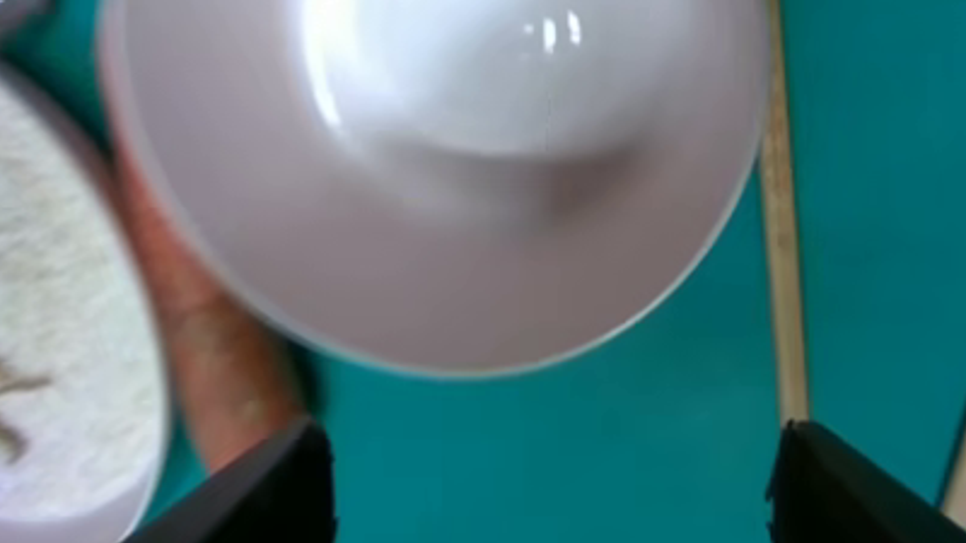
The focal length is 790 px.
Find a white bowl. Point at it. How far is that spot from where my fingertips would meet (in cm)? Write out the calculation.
Where the fingertips would meet: at (549, 463), depth ≈ 9.5 cm
White bowl: at (438, 18), depth ≈ 17.9 cm
Forward = object depth − fingertip depth = 17.9 − 9.5 = 8.4 cm
Right of the fingertips ≈ -2.5 cm
Down from the fingertips ≈ -7.1 cm
Total distance = √(forward² + right² + down²) = √(8.4² + (-2.5)² + (-7.1)²) = 11.3 cm
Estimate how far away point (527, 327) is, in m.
0.172
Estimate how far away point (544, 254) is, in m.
0.183
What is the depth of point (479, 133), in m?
0.186
